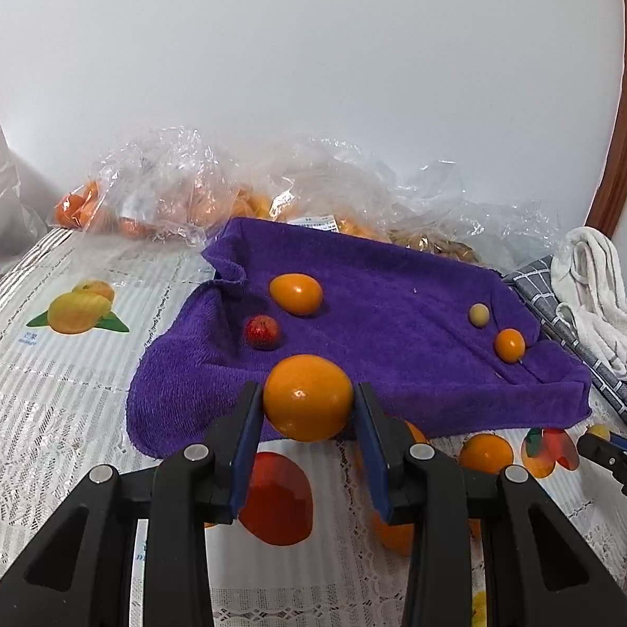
<question>Jaw opening for the orange? In cm, please. Format: JSON</question>
<answer>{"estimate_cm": 3.1}</answer>
<question>Order the orange and the purple towel by distance to the camera: which is closest? Format: JSON</question>
<answer>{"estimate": "orange"}</answer>
